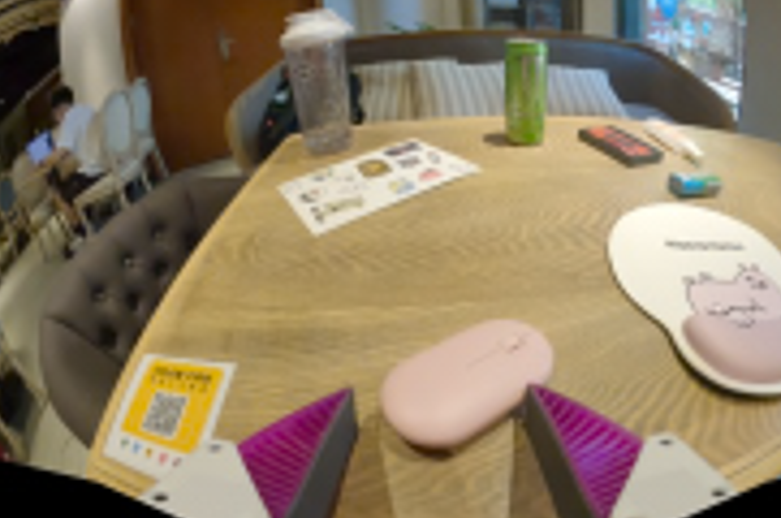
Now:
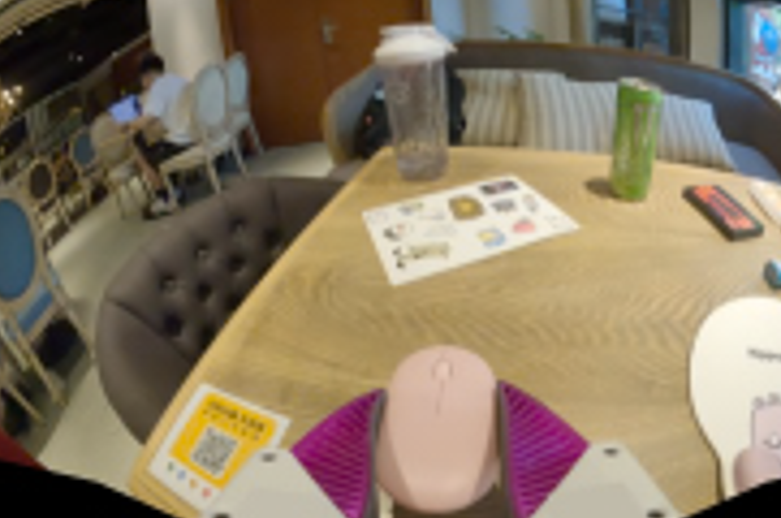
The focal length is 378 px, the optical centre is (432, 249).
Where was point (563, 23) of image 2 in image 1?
[454, 12]
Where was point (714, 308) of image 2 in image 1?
[622, 214]
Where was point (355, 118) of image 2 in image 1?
[257, 122]
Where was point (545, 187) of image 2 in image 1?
[446, 144]
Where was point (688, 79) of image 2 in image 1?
[580, 50]
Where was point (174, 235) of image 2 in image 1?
[100, 246]
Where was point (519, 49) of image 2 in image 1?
[412, 40]
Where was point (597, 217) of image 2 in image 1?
[497, 161]
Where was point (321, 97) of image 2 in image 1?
[222, 109]
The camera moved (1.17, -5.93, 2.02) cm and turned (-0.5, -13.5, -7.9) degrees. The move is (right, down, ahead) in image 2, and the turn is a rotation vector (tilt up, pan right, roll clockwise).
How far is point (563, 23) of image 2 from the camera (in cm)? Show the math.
In image 1: (454, 12)
Lens distortion: too large to triangulate
Depth ~ 234.1 cm
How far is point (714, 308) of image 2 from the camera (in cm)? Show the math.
In image 1: (622, 214)
Lens distortion: too large to triangulate
Depth ~ 27.0 cm
